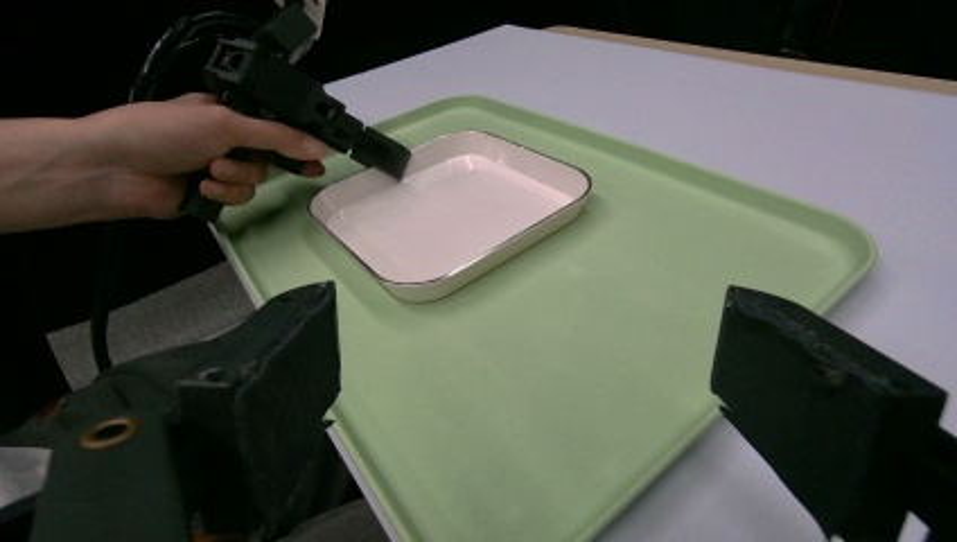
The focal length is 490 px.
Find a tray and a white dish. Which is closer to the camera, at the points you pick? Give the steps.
Tray: at (527, 400), depth ≈ 20.9 cm
White dish: at (429, 229), depth ≈ 32.1 cm
Comparison: 20.9 < 32.1
Closer: tray
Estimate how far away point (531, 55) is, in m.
0.592
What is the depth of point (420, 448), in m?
0.198
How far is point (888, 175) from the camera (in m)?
0.307
